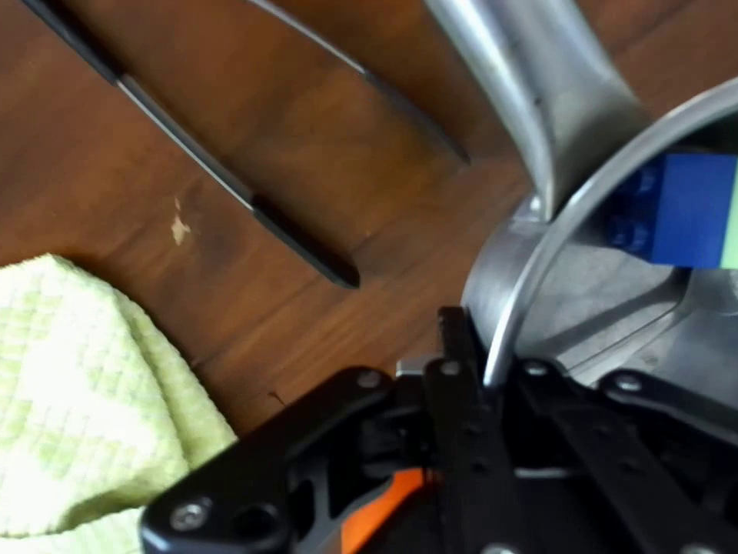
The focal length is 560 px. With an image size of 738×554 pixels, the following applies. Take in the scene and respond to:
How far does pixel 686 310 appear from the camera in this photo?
193 mm

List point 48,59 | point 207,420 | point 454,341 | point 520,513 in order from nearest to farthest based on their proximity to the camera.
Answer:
point 520,513
point 454,341
point 48,59
point 207,420

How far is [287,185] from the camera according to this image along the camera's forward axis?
279 mm

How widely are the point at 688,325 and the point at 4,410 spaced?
31.1 centimetres

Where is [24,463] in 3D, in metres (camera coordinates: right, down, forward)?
(-0.175, 0.095, 0.285)

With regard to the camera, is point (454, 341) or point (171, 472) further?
point (171, 472)

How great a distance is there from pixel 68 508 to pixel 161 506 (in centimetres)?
25.3

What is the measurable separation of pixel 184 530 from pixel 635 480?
6.7 centimetres

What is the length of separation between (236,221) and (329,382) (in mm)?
179

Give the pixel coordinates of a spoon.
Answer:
[635, 338]

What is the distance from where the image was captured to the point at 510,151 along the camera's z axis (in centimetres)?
29.2

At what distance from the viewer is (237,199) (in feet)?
0.910

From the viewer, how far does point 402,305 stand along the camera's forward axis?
32.4 cm

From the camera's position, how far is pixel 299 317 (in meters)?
0.315

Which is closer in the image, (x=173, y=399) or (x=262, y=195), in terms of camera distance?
(x=262, y=195)

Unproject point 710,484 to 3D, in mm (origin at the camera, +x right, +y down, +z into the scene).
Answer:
(64, 39, 106)

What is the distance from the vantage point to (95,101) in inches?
9.69

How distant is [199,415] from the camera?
30.6 cm
